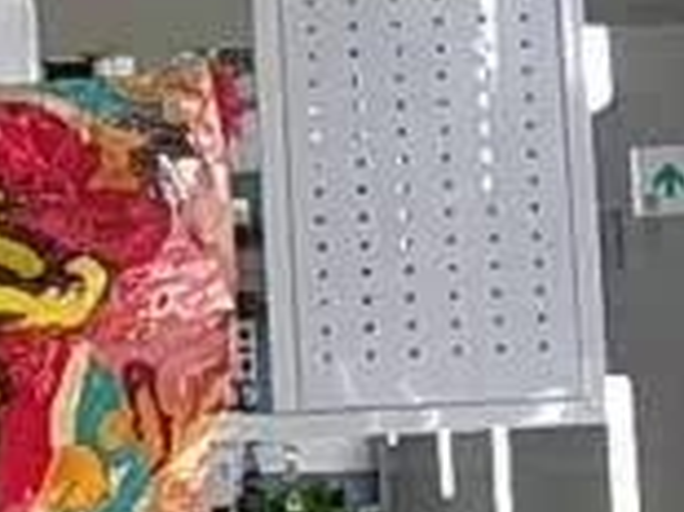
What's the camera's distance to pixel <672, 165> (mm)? Roughly 3274 millimeters from the viewpoint.
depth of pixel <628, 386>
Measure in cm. I'd say 407.5 centimeters.
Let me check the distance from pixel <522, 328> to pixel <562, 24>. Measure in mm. That's roughly 182 millimeters.
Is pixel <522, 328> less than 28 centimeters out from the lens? no
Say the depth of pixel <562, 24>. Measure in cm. Estimated at 59.0 centimeters.
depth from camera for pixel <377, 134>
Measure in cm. It's 57.6 centimeters away.
